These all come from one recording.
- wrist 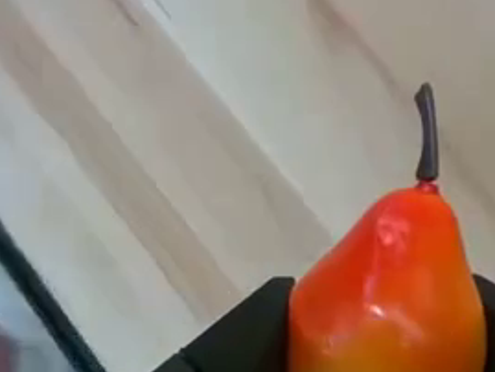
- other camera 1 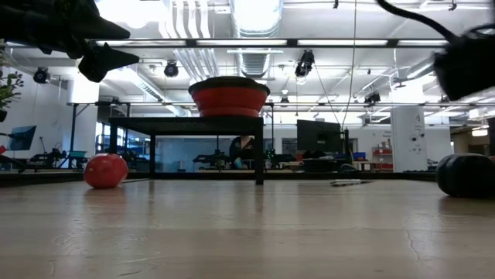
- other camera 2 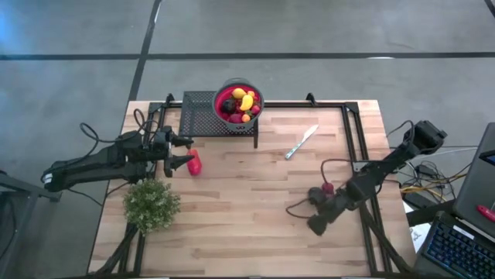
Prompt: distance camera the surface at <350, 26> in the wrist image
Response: Roughly 14.3 cm.

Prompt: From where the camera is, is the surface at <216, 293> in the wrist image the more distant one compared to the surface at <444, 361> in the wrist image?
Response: yes

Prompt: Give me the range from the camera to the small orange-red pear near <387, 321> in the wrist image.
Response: Its depth is about 7.8 cm.

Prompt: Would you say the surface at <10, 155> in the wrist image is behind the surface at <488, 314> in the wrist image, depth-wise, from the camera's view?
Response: yes

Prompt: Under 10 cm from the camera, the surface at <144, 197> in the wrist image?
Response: no

